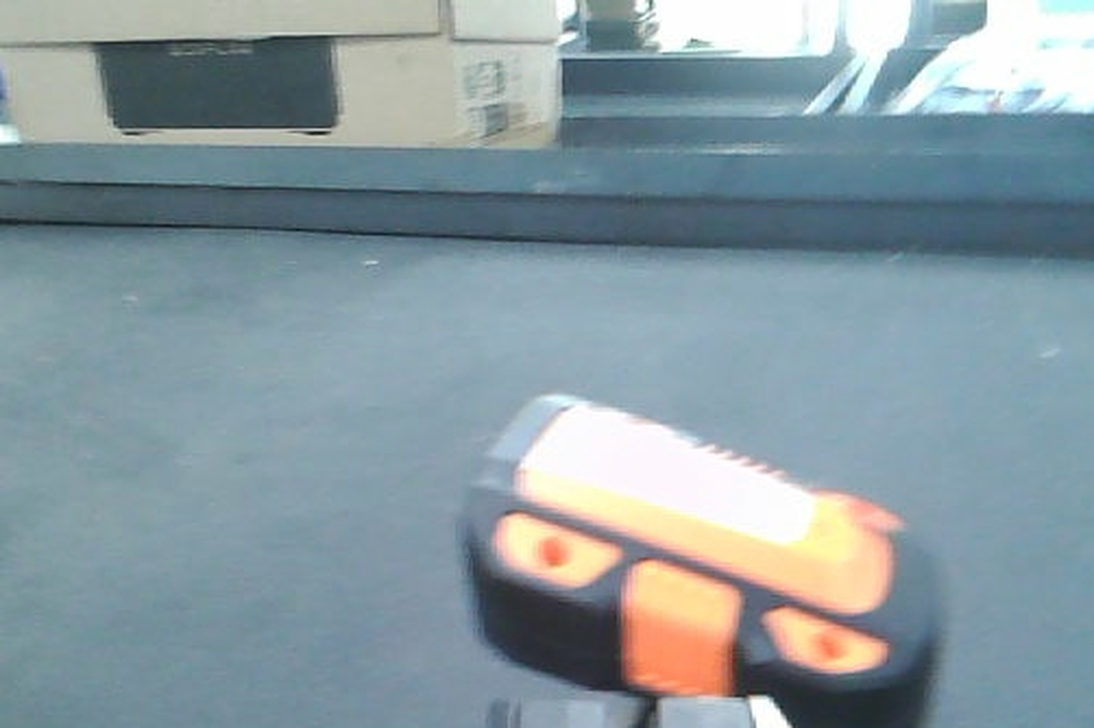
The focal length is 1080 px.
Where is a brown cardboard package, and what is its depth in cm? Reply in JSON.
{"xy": [101, 70], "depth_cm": 99.0}
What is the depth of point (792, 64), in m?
1.724
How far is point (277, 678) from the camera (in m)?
0.456
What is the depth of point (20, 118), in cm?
105.1
